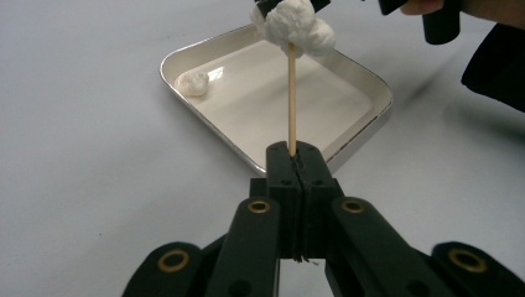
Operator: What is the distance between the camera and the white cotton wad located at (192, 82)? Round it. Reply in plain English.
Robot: The camera is 8 in from the white cotton wad located at (192, 82).
